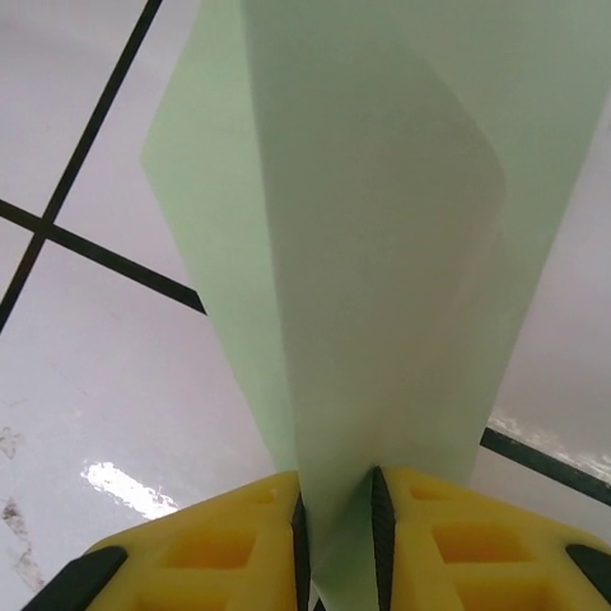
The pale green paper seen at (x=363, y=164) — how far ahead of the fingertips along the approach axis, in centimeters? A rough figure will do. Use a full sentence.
To be level with the pale green paper seen at (x=363, y=164), the gripper must still advance 5 cm.
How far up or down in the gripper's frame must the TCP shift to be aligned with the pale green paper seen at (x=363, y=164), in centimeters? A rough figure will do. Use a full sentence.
The up/down move of the end effector in its own frame that lines it up with the pale green paper seen at (x=363, y=164) is 5 cm up.
